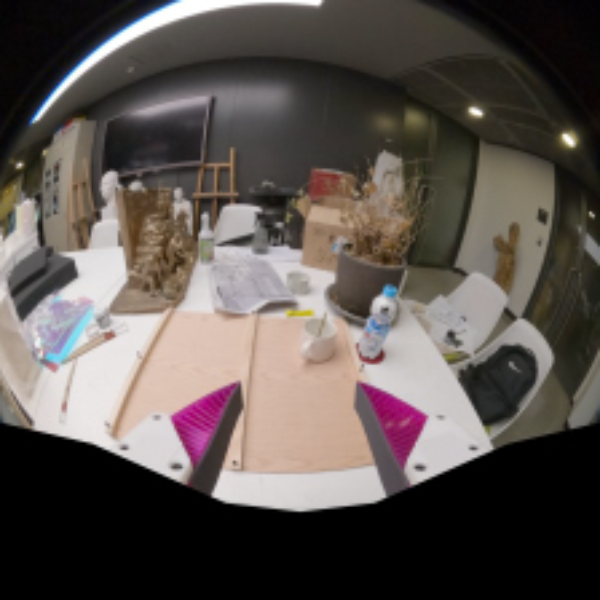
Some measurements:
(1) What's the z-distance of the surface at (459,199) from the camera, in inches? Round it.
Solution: 117in
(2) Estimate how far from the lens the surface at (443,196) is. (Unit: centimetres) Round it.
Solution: 291cm
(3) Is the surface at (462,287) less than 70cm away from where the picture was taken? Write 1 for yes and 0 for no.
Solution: 0
